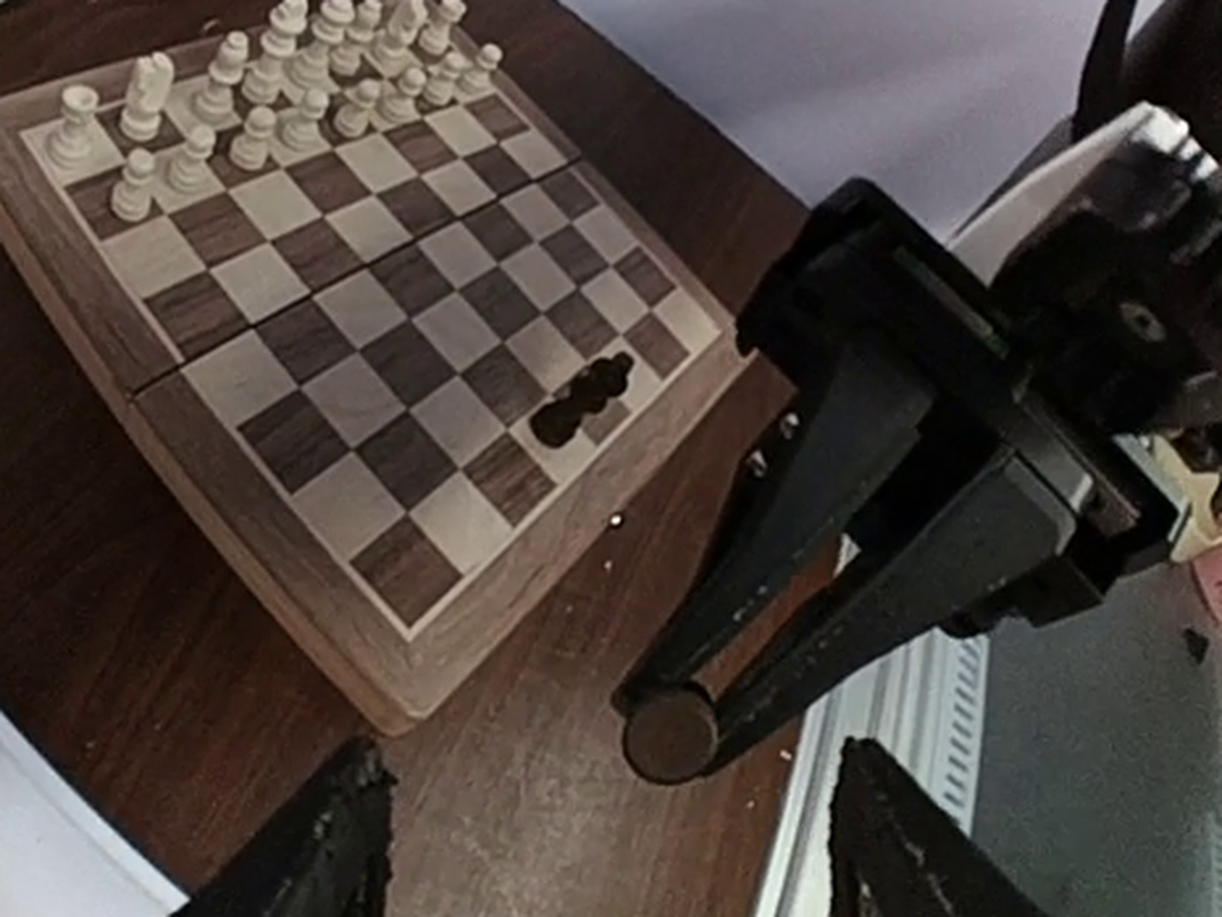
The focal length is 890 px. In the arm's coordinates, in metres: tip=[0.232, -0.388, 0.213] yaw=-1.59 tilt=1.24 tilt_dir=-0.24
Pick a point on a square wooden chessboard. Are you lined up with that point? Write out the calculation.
Square wooden chessboard: pixel (327, 340)
Where the gripper would land if lowered vertically: (256, 885)
Offset right in the image ≈ -0.020 m (measured in the arm's xy plane; from this camera angle, the point appears right of the landing spot)
Offset up in the image ≈ 0.191 m
Image right, in the arm's axes = (cos(yaw), sin(yaw)) = (cos(-1.59), sin(-1.59)) = (-0.019, -1.000)
Image up, in the arm's axes = (-sin(yaw), cos(yaw)) = (1.000, -0.019)
Move = offset right × image right + offset up × image up = -0.020 × (-0.019, -1.000) + 0.191 × (1.000, -0.019) = (0.191, 0.016) m
Target = tip + move = (0.232, -0.388) + (0.191, 0.016) = (0.423, -0.372) m
Length of the move = √(0.191² + 0.016²) = 0.192 m
Lined up (within 0.02 m)? 0.192 ≥ 0.02, so no
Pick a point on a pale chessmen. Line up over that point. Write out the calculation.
Pale chessmen: pixel (69, 143)
Where the gripper would land if lowered vertically: (256, 885)
Offset right in the image ≈ -0.143 m
Offset up in the image ≈ 0.220 m
Image right, in the arm's axes = (cos(yaw), sin(yaw)) = (cos(-1.59), sin(-1.59)) = (-0.019, -1.000)
Image up, in the arm's axes = (-sin(yaw), cos(yaw)) = (1.000, -0.019)
Move = offset right × image right + offset up × image up = -0.143 × (-0.019, -1.000) + 0.220 × (1.000, -0.019) = (0.223, 0.139) m
Target = tip + move = (0.232, -0.388) + (0.223, 0.139) = (0.455, -0.249) m
Length of the move = √(0.223² + 0.139²) = 0.263 m
Lined up to begin with (within 0.02 m)? 0.263 ≥ 0.02, so no
